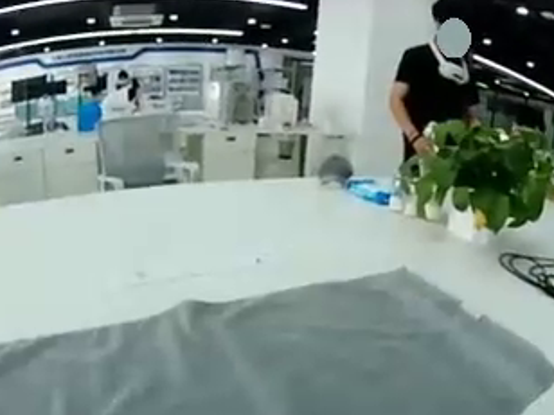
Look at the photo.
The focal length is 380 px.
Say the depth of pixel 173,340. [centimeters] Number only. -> 42.2
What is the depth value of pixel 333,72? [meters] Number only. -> 3.792
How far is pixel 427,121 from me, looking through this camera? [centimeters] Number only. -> 170.3
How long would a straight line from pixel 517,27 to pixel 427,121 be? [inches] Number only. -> 149.7
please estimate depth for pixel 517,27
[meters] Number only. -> 3.886
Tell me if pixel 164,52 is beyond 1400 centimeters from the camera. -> No.
